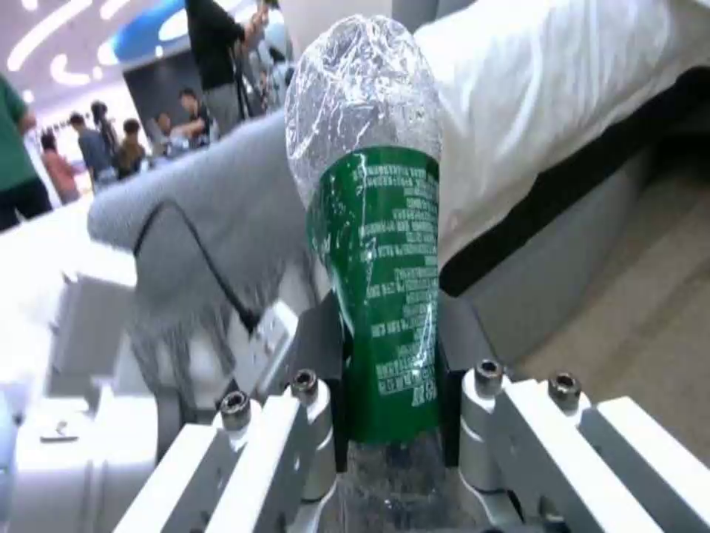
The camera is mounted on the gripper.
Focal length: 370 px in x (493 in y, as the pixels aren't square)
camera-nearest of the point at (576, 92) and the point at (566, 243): the point at (576, 92)
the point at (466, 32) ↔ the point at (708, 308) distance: 68.0 cm
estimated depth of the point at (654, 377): 68.7 cm
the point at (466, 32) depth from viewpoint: 65.7 cm
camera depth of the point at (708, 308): 76.9 cm
